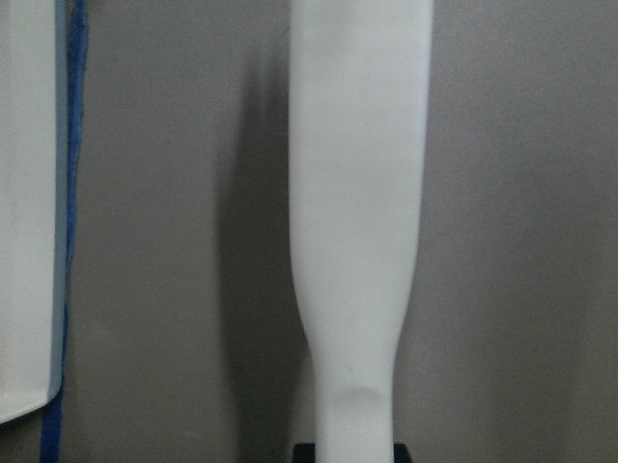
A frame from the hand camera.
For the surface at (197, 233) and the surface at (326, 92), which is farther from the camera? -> The surface at (197, 233)
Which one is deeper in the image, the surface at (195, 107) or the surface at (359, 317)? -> The surface at (195, 107)
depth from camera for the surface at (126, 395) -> 224 mm
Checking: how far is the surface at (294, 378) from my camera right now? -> 226 mm
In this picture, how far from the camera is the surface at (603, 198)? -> 231 mm
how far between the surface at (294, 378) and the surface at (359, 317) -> 109 mm
